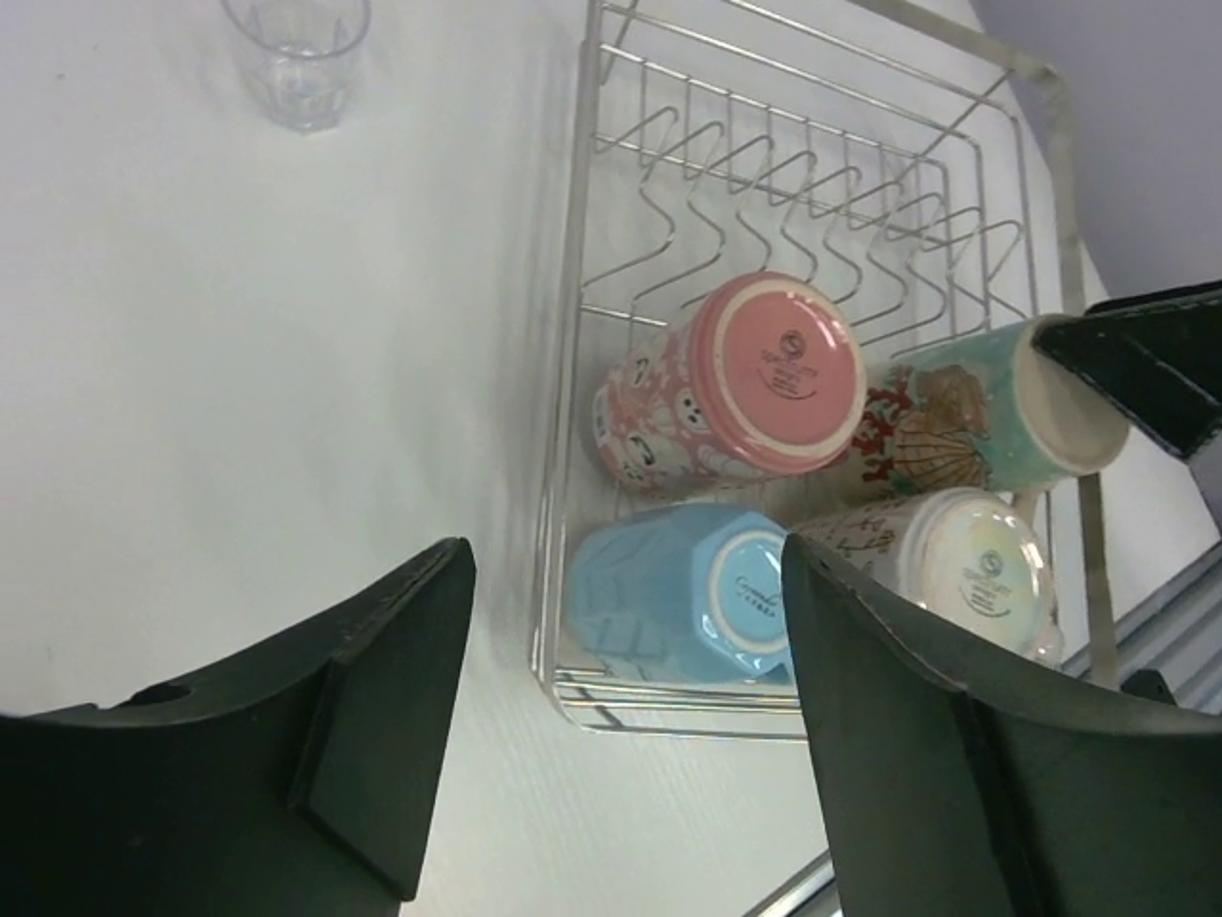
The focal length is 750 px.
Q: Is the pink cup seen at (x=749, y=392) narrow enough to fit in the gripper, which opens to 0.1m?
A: yes
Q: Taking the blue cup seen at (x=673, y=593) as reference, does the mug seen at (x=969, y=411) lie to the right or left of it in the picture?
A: right
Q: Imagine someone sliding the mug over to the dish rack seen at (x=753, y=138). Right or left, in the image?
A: left
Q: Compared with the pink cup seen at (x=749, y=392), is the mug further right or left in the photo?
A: right
